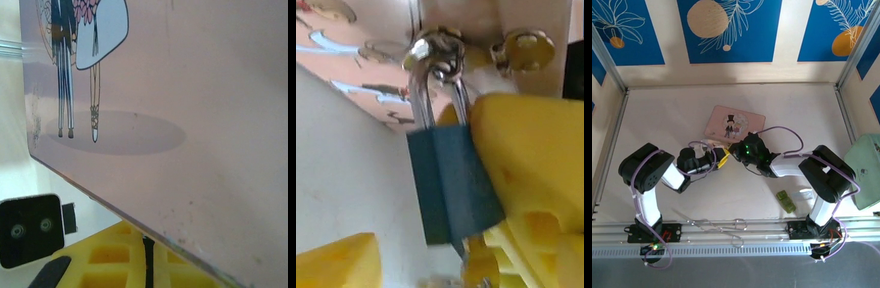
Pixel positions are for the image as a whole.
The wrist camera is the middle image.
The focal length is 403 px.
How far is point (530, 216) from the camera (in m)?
0.092
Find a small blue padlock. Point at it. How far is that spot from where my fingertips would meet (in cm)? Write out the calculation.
Where the fingertips would meet: at (467, 254), depth ≈ 9.4 cm
Small blue padlock: at (451, 186), depth ≈ 8.6 cm
Forward = object depth - fingertip depth = 8.6 - 9.4 = -0.8 cm
Right of the fingertips ≈ -0.4 cm
Down from the fingertips ≈ -1.7 cm
Distance = sqrt(forward^2 + right^2 + down^2) = sqrt((-0.8)^2 + (-0.4)^2 + (-1.7)^2) = 1.9 cm
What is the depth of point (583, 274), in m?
0.074
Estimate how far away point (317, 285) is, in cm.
6.8
